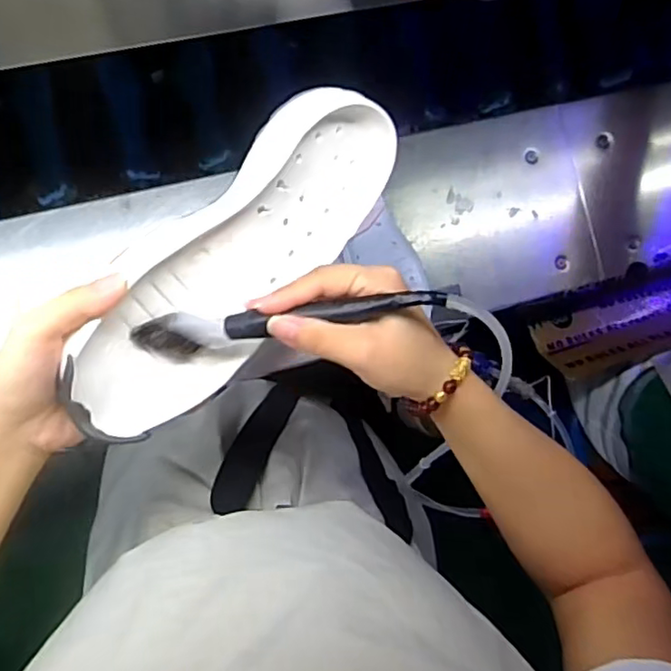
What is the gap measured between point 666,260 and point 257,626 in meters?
0.72

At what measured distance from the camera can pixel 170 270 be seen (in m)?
0.34

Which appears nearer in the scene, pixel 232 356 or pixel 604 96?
pixel 232 356

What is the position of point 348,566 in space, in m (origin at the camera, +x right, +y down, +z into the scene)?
(0.006, 0.108, 0.286)

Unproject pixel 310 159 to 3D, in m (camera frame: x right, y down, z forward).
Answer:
(-0.016, -0.112, 0.386)

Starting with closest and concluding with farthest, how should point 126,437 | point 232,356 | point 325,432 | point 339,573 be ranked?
1. point 339,573
2. point 126,437
3. point 232,356
4. point 325,432

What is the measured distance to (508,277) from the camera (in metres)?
0.73

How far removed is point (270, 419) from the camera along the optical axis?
0.54m

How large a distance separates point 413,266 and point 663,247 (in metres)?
0.34

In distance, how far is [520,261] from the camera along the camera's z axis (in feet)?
2.41

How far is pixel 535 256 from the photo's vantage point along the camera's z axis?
74.0cm

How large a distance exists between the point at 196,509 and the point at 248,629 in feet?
0.67

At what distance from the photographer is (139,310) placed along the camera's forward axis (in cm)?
34.0

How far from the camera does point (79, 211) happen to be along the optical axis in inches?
24.92

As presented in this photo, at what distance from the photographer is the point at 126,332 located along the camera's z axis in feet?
1.11

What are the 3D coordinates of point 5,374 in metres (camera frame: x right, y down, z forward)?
(-0.161, 0.019, 0.297)

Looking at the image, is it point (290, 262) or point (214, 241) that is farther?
point (290, 262)

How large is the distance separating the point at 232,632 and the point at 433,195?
56.9 centimetres

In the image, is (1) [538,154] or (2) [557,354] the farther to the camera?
(2) [557,354]

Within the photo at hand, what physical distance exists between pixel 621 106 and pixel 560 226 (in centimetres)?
22.7

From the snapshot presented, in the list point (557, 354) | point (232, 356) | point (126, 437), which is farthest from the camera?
point (557, 354)

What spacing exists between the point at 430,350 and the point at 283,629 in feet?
0.53

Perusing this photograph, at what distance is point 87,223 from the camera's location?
2.065ft
